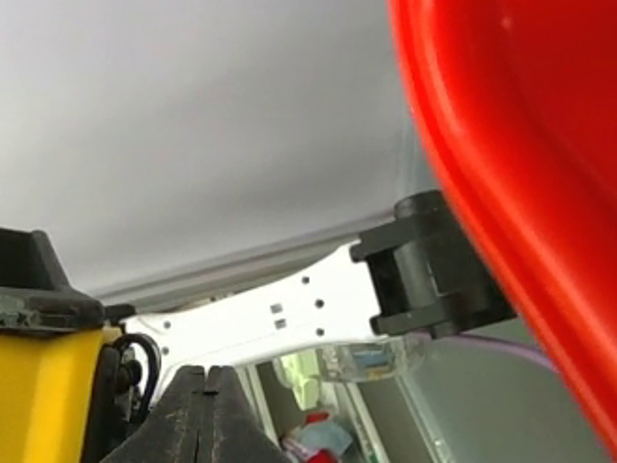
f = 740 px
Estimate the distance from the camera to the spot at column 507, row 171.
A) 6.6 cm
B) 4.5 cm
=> A
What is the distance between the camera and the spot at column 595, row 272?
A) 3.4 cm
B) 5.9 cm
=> B
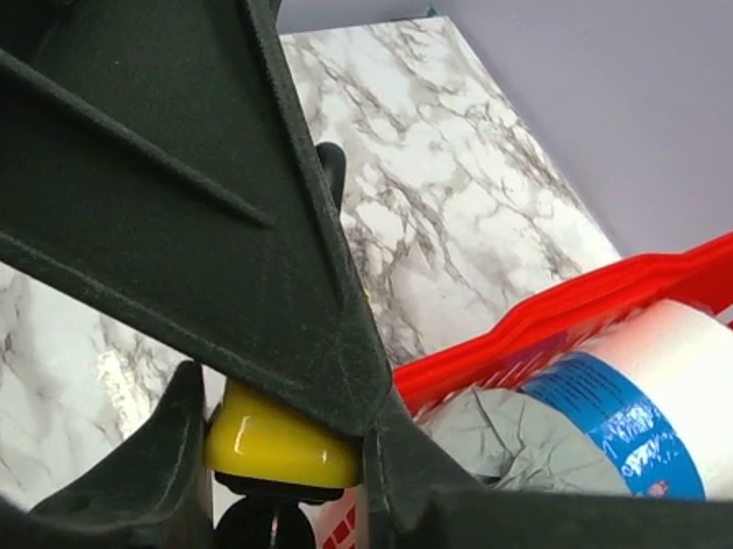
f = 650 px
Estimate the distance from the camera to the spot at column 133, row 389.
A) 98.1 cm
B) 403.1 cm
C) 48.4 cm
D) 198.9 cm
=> C
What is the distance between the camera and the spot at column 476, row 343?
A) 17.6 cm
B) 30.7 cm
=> B
